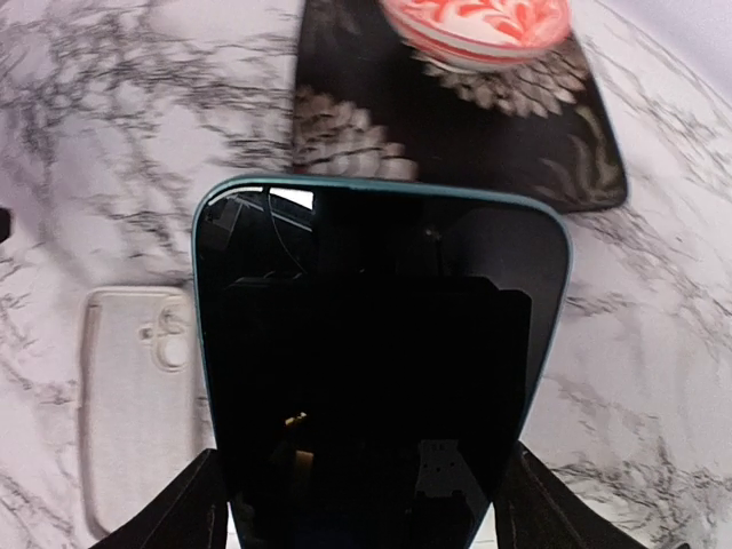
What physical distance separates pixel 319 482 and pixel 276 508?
0.017m

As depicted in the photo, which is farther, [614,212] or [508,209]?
[614,212]

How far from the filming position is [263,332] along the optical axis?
3.33 inches

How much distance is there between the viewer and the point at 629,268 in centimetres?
20.4

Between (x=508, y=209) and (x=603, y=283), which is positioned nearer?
(x=508, y=209)

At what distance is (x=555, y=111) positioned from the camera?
0.216m

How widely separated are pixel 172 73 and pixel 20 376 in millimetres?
231

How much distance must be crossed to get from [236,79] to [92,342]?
188 millimetres

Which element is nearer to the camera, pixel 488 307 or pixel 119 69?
pixel 488 307

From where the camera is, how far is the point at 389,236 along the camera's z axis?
8.2 centimetres

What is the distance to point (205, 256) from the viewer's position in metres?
0.082

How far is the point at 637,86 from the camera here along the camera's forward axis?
241mm

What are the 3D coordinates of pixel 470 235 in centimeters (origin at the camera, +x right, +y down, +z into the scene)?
(2.4, -0.8, 8.2)

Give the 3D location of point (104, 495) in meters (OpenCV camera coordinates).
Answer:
(-0.145, 0.129, 0.169)

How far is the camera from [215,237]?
0.081m

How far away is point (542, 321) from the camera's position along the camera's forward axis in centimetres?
8.5

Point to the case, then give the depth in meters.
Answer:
(132, 423), 0.181 meters

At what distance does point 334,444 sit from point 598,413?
174mm
